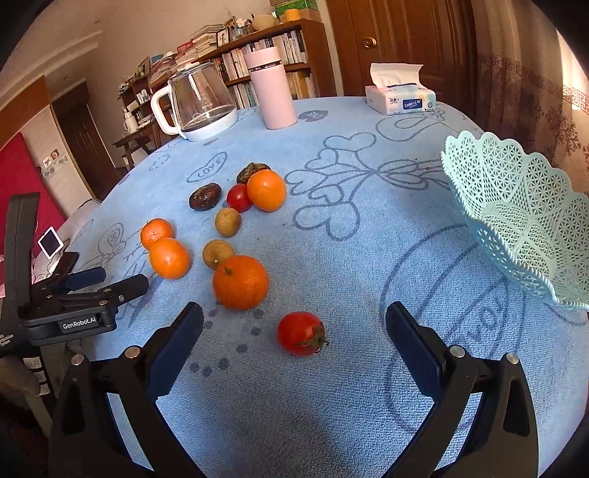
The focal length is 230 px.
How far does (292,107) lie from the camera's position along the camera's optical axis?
37.2 centimetres

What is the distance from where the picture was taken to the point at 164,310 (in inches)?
6.27

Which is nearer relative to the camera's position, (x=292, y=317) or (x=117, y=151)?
(x=292, y=317)

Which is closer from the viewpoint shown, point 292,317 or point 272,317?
point 292,317

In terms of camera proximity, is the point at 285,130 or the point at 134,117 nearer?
the point at 285,130

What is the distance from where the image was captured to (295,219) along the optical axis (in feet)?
0.68

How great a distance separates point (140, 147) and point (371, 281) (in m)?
3.39

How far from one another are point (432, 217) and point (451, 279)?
0.07m

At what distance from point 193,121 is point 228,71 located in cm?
113.2

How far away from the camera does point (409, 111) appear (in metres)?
0.34

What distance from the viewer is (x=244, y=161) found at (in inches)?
12.41

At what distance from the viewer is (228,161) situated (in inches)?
12.89

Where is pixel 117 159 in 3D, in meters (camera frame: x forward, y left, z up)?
(3.209, 3.396, 1.598)

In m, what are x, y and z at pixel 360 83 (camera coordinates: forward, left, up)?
(1.016, -0.391, 0.900)

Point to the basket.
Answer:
(523,221)

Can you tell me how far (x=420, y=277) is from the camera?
0.14 m

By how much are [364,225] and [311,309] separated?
84 millimetres

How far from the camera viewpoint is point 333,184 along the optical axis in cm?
23.0
